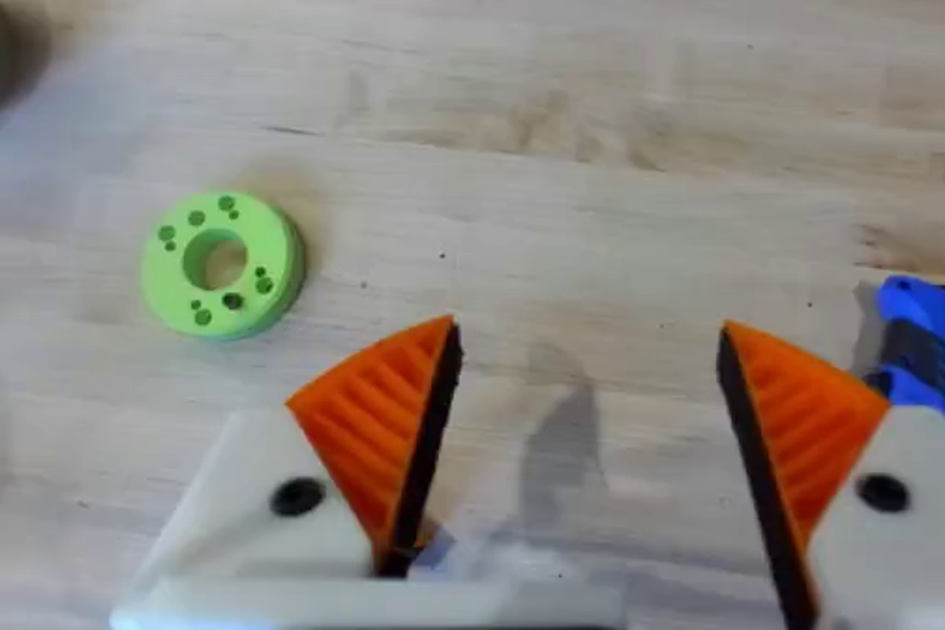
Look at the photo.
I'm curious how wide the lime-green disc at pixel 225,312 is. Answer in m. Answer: 0.091 metres
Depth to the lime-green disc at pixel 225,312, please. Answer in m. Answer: 0.394 metres
